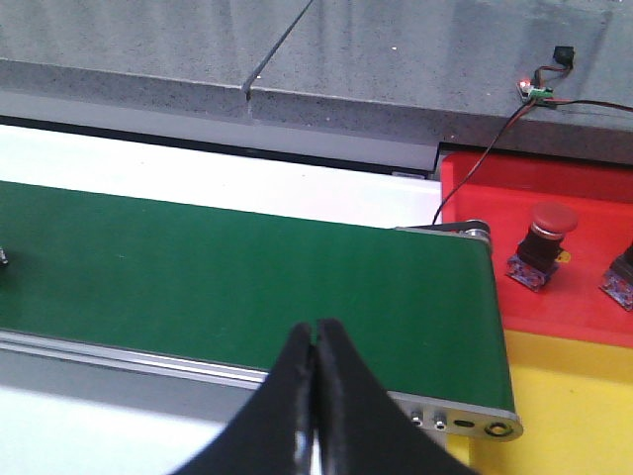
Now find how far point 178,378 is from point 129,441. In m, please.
My estimate is 0.065 metres.
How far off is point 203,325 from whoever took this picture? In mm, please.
Roughly 325 millimetres.
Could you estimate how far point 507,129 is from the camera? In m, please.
Around 0.512 metres.
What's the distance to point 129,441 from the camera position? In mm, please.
The camera is 335 millimetres from point 129,441.
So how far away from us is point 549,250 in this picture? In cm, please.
The depth is 41.9 centimetres.
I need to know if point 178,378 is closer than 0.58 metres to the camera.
Yep.
